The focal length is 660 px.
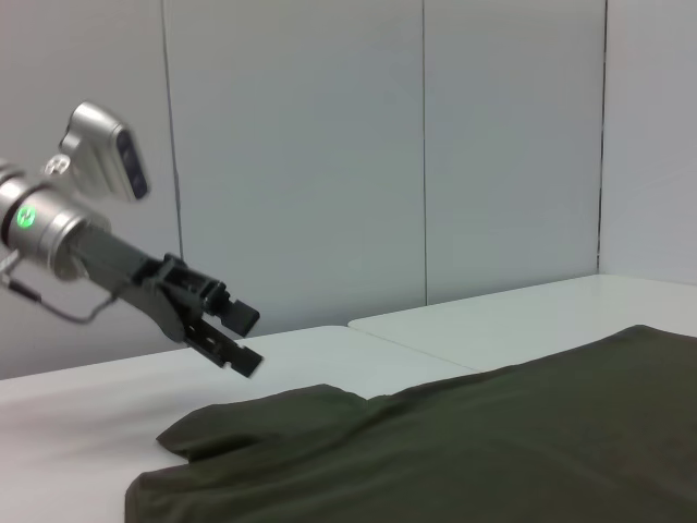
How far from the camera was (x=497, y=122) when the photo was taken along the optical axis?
109.8cm

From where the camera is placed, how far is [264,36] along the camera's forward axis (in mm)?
900

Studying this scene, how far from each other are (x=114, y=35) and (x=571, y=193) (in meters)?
0.80

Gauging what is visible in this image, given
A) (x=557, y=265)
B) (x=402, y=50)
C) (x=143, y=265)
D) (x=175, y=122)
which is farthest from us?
(x=557, y=265)

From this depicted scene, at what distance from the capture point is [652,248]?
1.15 metres

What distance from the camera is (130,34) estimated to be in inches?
32.41

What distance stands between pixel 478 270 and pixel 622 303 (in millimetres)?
231

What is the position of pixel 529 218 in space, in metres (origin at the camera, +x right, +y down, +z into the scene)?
(0.306, -0.078, 1.158)

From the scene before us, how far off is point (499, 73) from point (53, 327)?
2.525 feet

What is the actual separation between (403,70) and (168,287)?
60.4cm

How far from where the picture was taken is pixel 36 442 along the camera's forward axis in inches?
22.24

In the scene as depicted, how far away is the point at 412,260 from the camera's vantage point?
3.467 ft

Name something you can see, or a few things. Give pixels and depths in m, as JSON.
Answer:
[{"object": "shirt", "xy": [490, 446], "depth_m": 0.514}]

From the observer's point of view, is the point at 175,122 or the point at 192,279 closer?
the point at 192,279

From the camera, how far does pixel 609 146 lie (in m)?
1.20

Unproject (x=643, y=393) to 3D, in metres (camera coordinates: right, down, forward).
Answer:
(0.267, 0.121, 0.617)

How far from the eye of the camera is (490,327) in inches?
35.30

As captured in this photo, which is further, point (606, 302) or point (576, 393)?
point (606, 302)
